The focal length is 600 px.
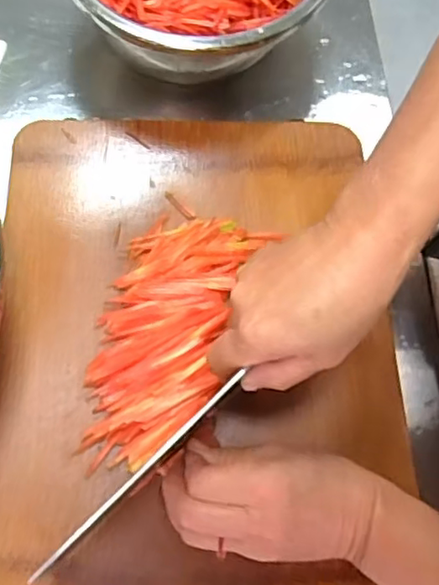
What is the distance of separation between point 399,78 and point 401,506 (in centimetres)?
136.8

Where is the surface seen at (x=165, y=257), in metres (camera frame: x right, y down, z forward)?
(-0.043, -0.028, 0.451)

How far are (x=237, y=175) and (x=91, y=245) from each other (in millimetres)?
133

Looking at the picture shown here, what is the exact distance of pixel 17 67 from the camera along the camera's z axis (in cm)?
52.4

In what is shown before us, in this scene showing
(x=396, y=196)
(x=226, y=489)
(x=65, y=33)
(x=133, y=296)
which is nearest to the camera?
(x=396, y=196)

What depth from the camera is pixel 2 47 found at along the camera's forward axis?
527 millimetres

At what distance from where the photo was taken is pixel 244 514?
35.8cm

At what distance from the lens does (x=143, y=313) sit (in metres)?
0.433

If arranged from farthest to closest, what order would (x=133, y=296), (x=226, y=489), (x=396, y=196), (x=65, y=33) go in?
(x=65, y=33) > (x=133, y=296) > (x=226, y=489) > (x=396, y=196)

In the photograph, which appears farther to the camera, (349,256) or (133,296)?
(133,296)

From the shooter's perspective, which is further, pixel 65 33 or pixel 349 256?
pixel 65 33

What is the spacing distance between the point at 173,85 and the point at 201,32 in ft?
0.373

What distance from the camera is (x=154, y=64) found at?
1.663 ft

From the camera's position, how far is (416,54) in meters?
1.546

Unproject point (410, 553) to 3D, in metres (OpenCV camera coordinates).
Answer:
(0.099, 0.139, 0.360)

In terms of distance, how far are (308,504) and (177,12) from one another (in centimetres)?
35.4

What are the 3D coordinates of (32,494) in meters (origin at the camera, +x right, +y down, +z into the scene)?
(-0.128, 0.133, 0.401)

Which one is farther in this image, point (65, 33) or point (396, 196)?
point (65, 33)

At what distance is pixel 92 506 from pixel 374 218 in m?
0.252

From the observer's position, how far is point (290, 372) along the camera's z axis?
346mm

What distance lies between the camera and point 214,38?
1.464 feet

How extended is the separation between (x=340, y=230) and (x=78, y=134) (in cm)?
25.9

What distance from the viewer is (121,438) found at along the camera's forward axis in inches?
16.16
